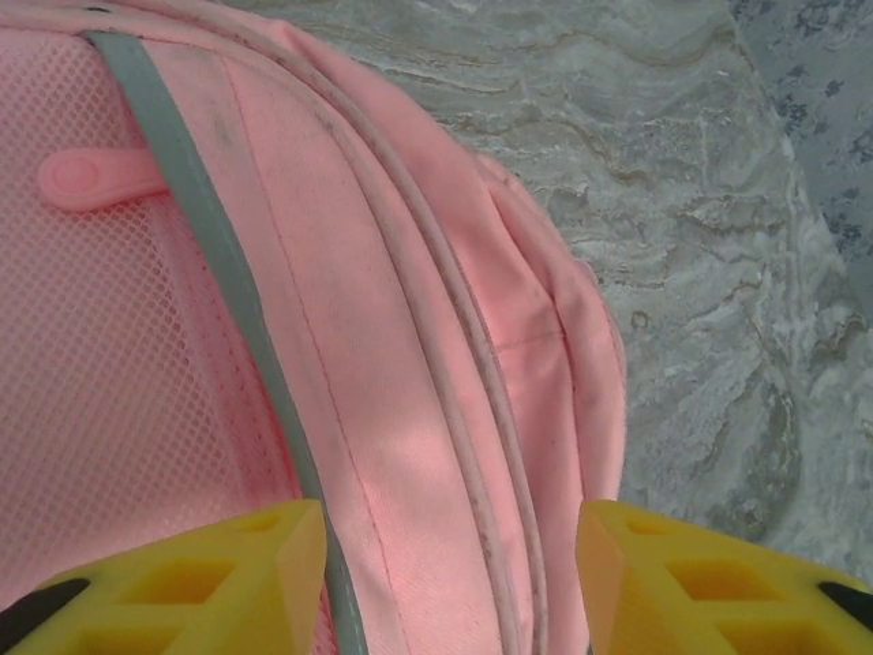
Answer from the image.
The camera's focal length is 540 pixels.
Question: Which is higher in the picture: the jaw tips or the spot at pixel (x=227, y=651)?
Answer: the jaw tips

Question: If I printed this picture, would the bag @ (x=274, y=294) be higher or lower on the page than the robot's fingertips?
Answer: higher

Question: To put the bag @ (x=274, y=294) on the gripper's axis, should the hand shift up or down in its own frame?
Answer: up

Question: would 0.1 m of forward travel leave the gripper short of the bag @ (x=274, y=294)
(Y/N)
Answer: N

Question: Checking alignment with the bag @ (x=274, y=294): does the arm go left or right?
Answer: left

